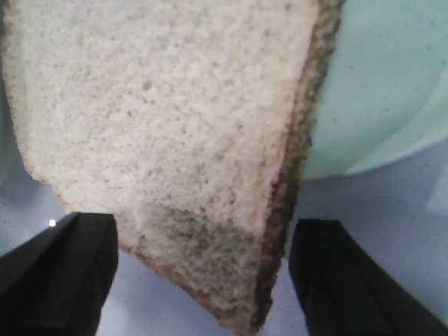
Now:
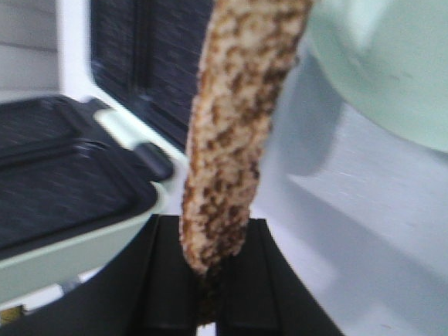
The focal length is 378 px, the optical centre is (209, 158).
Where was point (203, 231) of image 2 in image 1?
moved
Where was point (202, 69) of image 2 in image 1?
moved
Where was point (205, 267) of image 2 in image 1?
moved
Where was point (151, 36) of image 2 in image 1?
out of view
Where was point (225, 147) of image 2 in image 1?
moved
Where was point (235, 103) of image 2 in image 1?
moved
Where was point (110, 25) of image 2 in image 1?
out of view
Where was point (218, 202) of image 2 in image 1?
moved
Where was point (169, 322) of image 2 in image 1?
on the gripper
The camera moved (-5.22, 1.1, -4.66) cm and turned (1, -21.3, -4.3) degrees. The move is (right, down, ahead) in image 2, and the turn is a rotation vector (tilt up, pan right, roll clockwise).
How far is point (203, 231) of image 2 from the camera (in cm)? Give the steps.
In image 1: it moved, so can't triangulate
Depth ~ 8.6 cm
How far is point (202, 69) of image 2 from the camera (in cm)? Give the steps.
In image 1: it moved, so can't triangulate
Depth ~ 7.2 cm
